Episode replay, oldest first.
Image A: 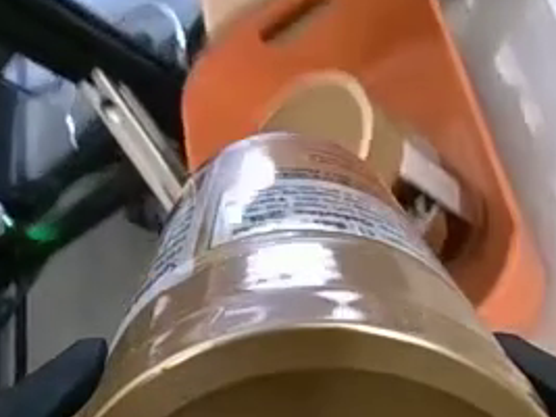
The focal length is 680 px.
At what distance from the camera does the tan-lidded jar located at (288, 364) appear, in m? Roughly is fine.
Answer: 0.07 metres.
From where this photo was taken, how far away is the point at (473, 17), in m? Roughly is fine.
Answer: 0.38 metres.
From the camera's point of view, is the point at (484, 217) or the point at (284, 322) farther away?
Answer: The point at (484, 217).
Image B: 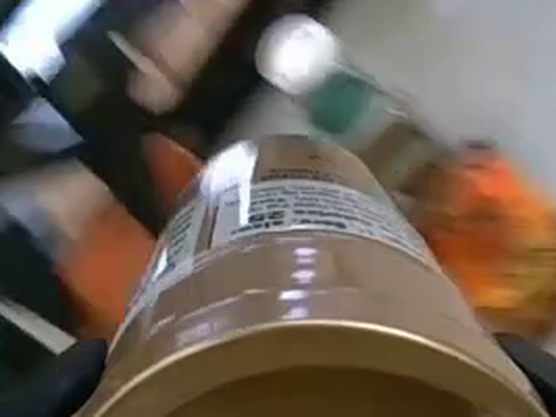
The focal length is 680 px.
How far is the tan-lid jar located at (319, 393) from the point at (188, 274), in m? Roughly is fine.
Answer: 0.03 metres.
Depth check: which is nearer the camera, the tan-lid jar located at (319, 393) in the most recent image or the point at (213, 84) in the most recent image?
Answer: The tan-lid jar located at (319, 393) in the most recent image.
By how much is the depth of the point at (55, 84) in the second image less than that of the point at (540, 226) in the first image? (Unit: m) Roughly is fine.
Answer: 0.07 metres.
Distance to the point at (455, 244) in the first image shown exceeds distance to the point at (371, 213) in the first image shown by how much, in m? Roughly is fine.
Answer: 0.20 metres.
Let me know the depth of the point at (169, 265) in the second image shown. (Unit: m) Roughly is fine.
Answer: 0.10 metres.
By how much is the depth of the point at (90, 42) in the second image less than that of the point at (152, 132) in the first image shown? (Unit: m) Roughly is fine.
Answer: 0.17 metres.
